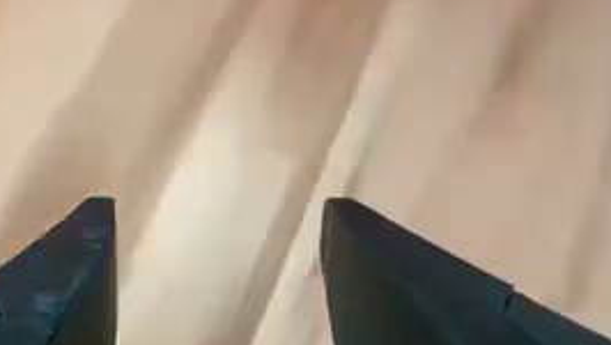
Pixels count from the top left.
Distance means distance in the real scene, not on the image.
What's the straight distance from the spot at pixel column 83, row 323 over to the spot at pixel column 327, row 159?
Answer: roughly 19.1 cm
What's the straight distance from the spot at pixel column 313, row 201 over to the spot at pixel column 432, row 203?
Answer: roughly 4.2 cm
What's the straight distance from the spot at pixel column 591, row 139 over to the spot at pixel column 152, row 143?
Answer: roughly 16.0 cm
From the camera, how far is the spot at pixel column 83, row 323?
Answer: roughly 7.4 cm
Tell me the distance between the camera and the spot at pixel column 152, row 143.
Answer: roughly 24.5 cm
Nearer to camera: the spot at pixel column 591, row 139, or the spot at pixel column 313, row 201?
Answer: the spot at pixel column 313, row 201
distance from camera to the spot at pixel column 327, row 159?
Answer: roughly 26.1 cm
Camera-to-spot at pixel column 432, row 203 range?
Answer: roughly 26.7 cm
